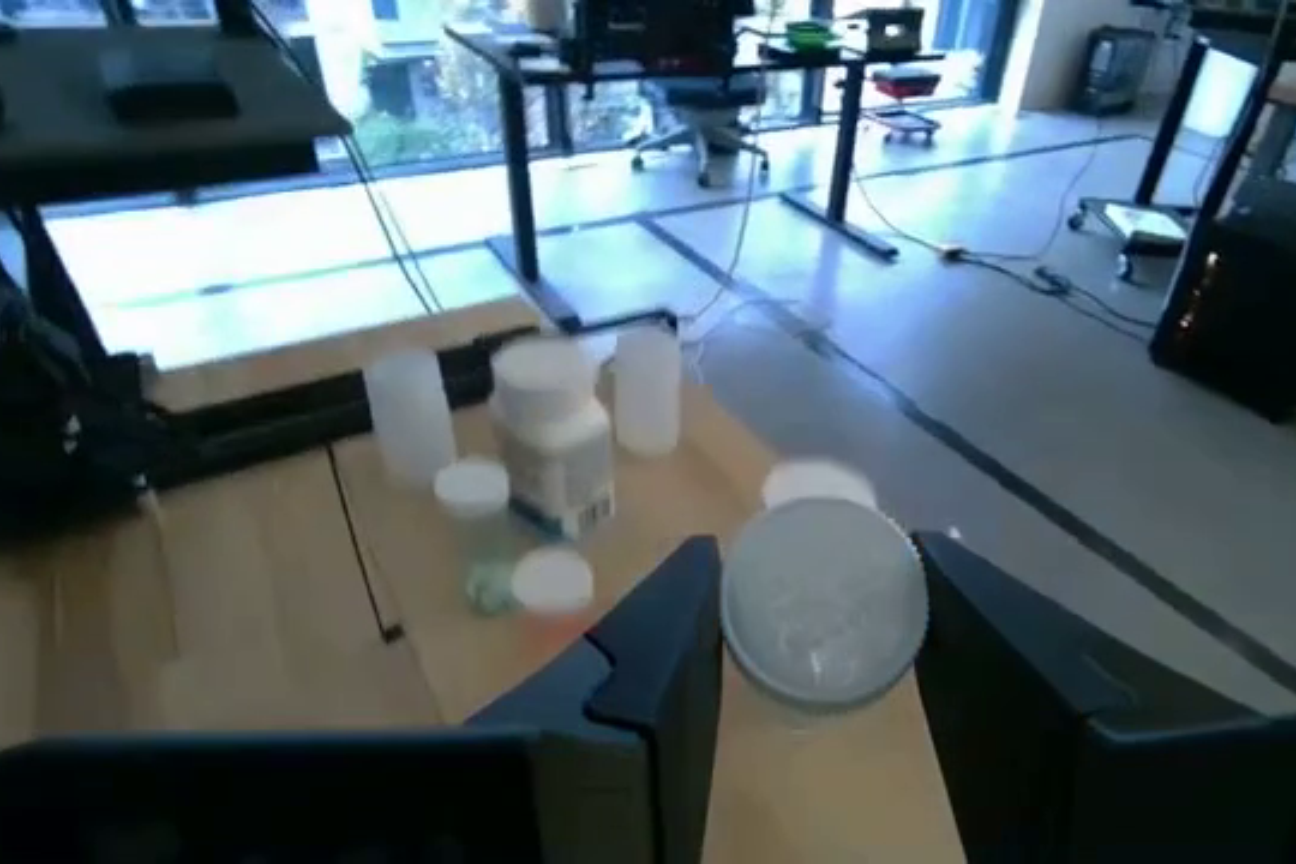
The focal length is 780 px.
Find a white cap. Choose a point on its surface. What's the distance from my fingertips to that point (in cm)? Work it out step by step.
Where the fingertips would meet: at (821, 565), depth ≈ 10.9 cm
White cap: at (474, 478), depth ≈ 29.0 cm
Ahead = object depth - fingertip depth = 29.0 - 10.9 = 18.1 cm
Right of the fingertips ≈ -11.2 cm
Down from the fingertips ≈ -0.1 cm
Straight-line distance = √(ahead² + right² + down²) = √(18.1² + (-11.2)² + (-0.1)²) = 21.3 cm
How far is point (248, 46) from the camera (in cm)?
107.4
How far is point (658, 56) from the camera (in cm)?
213.9
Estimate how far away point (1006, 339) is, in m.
2.652
